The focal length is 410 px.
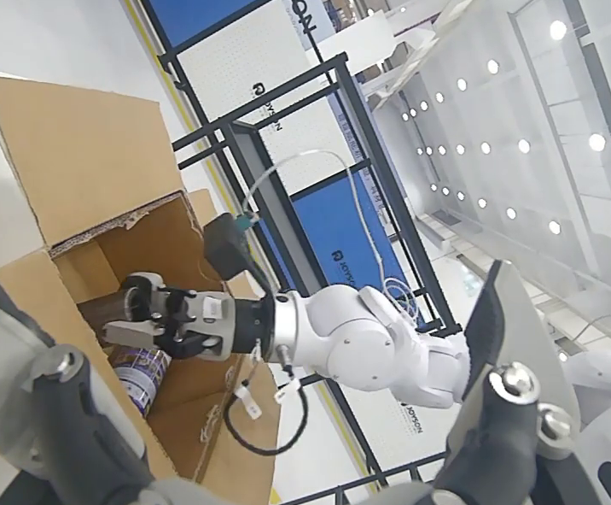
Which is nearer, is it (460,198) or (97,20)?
(97,20)

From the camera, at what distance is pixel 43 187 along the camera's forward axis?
286mm

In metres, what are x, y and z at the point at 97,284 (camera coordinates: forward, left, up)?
(0.558, 0.290, -0.044)

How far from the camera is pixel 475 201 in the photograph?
6532 mm

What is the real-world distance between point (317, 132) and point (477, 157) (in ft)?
13.547

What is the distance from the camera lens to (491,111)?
581.1 cm

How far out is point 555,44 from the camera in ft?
14.948

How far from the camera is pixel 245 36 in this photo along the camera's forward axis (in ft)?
9.781

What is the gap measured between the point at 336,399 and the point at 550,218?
432.7 cm

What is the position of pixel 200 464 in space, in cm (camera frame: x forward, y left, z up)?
(36.4, 9.4, -19.1)

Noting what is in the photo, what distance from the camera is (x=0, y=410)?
2.87 inches

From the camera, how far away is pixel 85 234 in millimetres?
342

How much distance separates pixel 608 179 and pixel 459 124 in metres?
2.219

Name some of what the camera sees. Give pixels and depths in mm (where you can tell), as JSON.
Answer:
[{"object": "box", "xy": [88, 166], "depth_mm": 348}, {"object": "cylinder", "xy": [97, 306]}, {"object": "bottle", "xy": [142, 378], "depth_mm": 474}]

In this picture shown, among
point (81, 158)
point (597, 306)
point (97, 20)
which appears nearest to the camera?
point (81, 158)

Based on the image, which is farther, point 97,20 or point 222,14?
point 222,14

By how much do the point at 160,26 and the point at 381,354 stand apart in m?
3.374

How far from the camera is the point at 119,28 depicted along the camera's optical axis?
2607 mm
